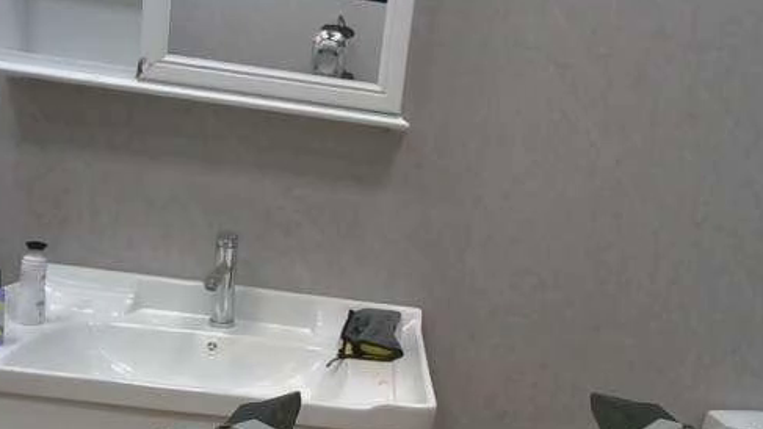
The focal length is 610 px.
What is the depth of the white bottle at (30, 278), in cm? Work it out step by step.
Real span ~ 15.0 cm
Endpoints: (29, 324), (32, 242)
Span in the image = sqrt((32 - 29)**2 + (324 - 242)**2) = 82 px
Depth = focal length * real span / span in the image = 610 * 15.0 / 82 = 111.6 cm
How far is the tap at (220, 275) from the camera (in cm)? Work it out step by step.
Real span ~ 19.3 cm
Endpoints: (218, 326), (222, 232)
Span in the image = sqrt((222 - 218)**2 + (326 - 232)**2) = 94 px
Depth = focal length * real span / span in the image = 610 * 19.3 / 94 = 125.2 cm
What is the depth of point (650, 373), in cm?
138.3
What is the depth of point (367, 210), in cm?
127.5
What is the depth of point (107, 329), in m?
1.149
